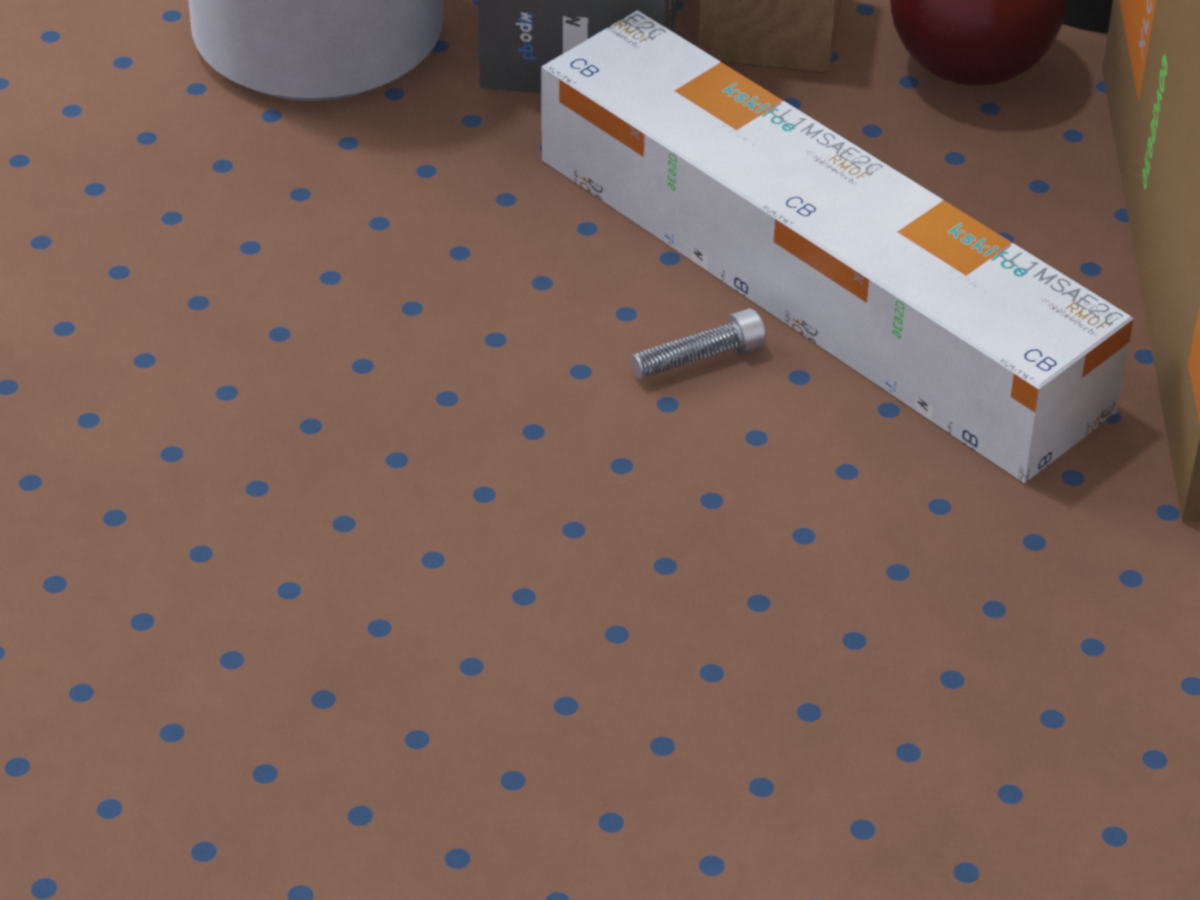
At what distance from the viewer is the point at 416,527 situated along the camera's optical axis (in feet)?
2.830

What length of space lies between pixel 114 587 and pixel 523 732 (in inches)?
4.88

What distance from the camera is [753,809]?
2.601ft

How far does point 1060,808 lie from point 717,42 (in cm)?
32.1

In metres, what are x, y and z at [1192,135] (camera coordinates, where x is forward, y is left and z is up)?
(0.858, -0.165, 0.088)

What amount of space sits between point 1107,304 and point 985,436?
0.167ft

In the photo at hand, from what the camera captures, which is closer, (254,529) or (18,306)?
(254,529)

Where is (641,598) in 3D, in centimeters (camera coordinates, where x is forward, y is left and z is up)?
(84.4, -1.1, -4.1)

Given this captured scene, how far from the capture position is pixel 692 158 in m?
0.918

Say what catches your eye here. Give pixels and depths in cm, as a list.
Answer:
- bolt (703, 345): 90.4 cm

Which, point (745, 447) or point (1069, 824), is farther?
point (745, 447)

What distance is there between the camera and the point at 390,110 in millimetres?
994

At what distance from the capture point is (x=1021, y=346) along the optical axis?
0.861 m

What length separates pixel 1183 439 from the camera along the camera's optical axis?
866 mm

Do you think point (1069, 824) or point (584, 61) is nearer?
point (1069, 824)

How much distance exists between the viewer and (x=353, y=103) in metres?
0.996

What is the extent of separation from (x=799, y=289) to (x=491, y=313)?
0.093 m

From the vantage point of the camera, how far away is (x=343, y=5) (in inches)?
38.00
